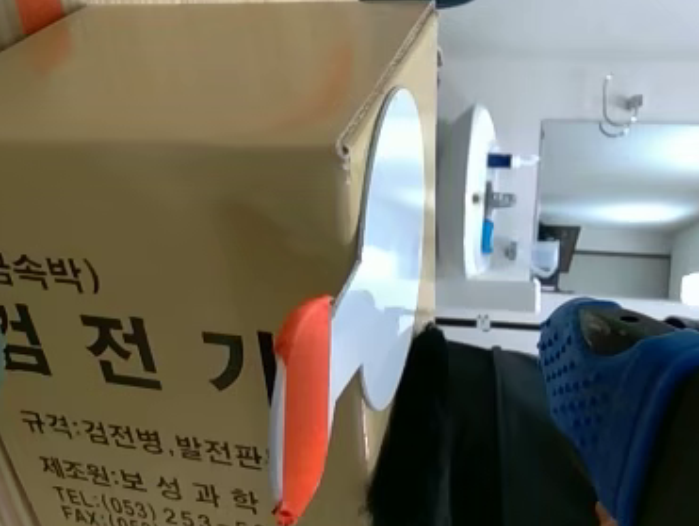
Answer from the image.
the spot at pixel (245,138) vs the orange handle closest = The orange handle.
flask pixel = Not in the image.
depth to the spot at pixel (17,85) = 0.16 m.
